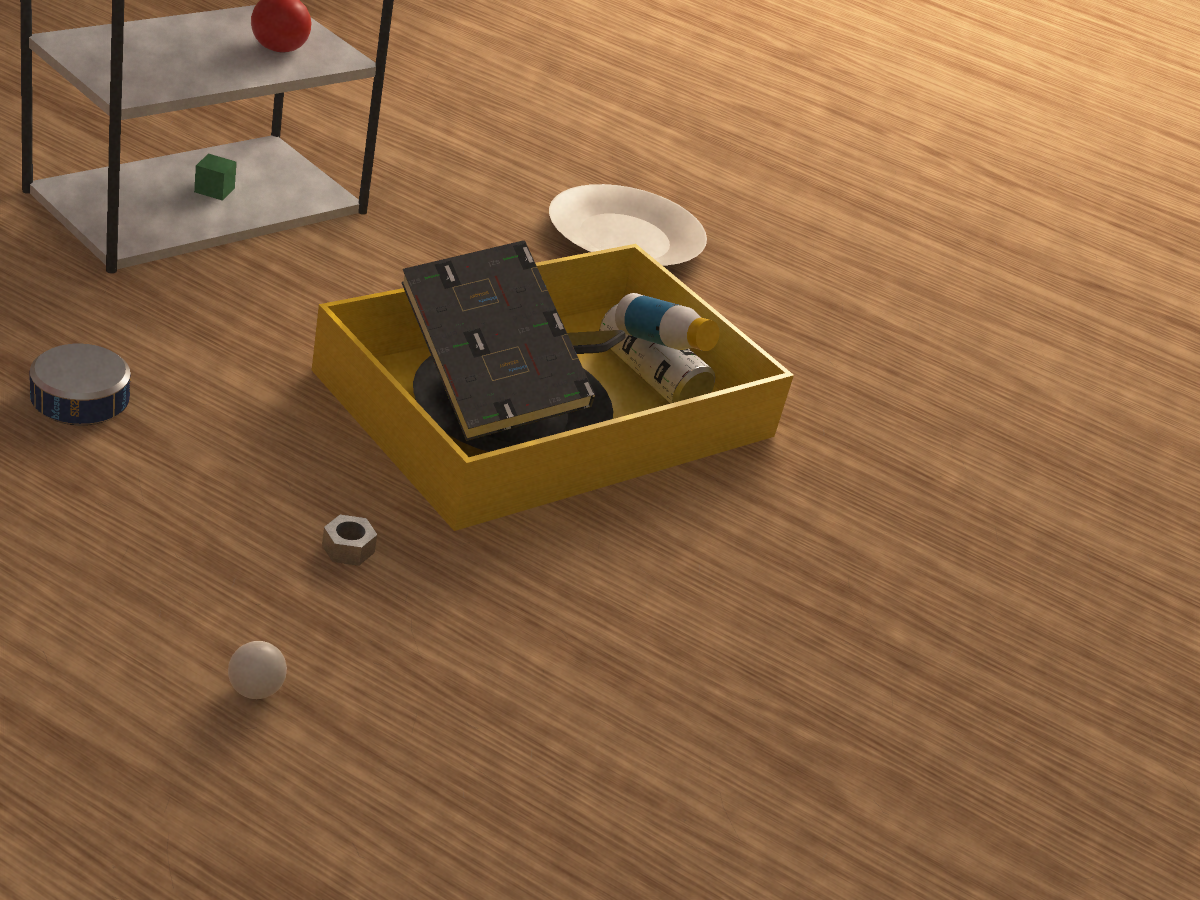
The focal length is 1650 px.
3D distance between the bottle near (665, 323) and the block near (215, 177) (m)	0.54
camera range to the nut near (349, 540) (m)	1.36
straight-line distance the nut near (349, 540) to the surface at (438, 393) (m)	0.25
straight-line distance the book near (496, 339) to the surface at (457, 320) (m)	0.04
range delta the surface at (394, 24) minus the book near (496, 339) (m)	0.79
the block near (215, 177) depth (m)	1.77
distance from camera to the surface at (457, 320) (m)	1.50
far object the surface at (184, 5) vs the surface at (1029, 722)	surface at (184, 5)
